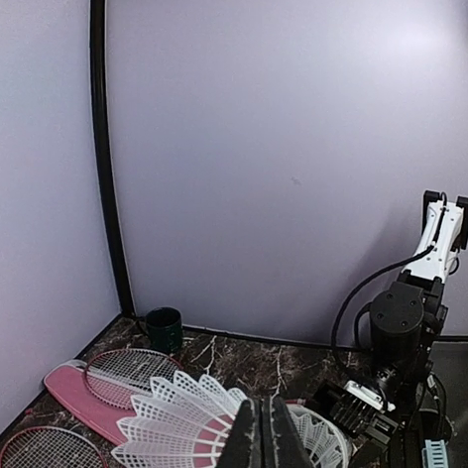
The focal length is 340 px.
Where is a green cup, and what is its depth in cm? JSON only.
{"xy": [163, 321], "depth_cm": 82.0}
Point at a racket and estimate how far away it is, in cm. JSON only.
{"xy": [119, 374], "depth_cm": 69.6}
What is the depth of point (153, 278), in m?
0.956
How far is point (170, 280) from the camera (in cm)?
93.9
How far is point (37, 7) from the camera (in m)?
0.521
